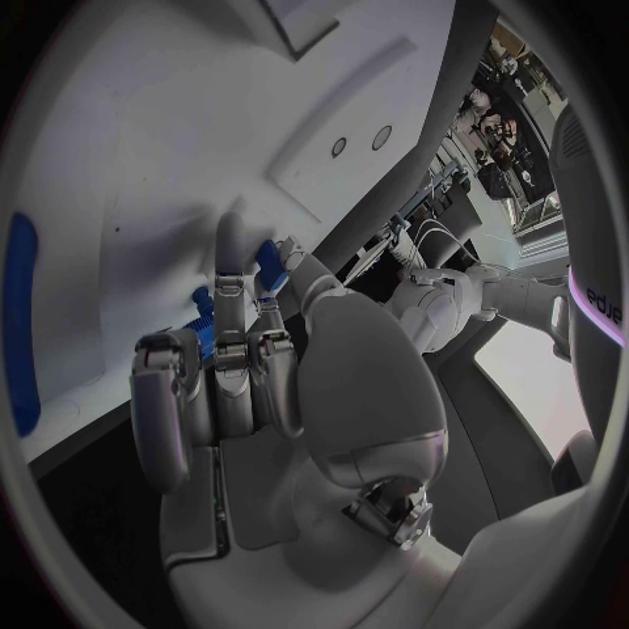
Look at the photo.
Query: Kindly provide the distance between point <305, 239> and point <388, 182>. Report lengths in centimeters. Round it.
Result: 18
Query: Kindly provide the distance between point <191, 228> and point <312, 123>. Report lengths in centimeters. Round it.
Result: 8
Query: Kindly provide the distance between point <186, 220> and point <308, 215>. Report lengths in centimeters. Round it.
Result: 11
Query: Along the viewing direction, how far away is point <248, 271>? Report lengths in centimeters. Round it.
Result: 15
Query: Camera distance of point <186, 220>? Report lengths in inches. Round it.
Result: 3
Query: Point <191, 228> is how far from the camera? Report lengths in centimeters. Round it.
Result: 7
